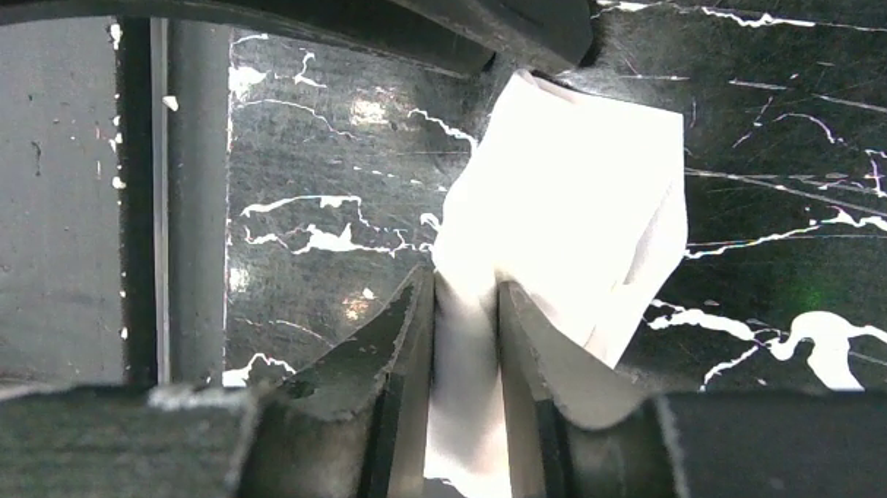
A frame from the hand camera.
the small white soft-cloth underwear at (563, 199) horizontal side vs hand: right
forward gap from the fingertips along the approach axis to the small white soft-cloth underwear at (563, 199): 0.01 m
